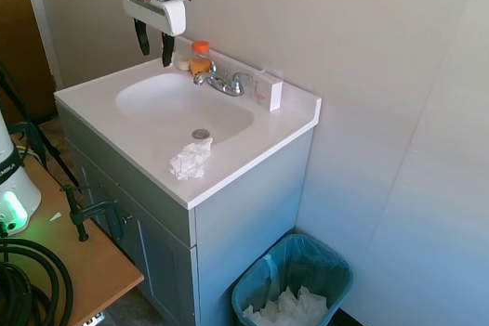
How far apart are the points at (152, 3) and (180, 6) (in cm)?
7.2
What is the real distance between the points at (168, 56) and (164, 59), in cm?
1.5
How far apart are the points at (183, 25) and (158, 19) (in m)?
0.060
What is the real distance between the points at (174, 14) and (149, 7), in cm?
8.4
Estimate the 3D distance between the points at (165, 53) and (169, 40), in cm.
3.4
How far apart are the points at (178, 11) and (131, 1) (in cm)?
15.4
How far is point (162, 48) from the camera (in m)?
0.883
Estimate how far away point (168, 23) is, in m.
0.813
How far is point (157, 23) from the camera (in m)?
0.842
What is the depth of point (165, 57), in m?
0.892
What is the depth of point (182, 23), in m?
0.824
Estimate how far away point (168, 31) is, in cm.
82.5
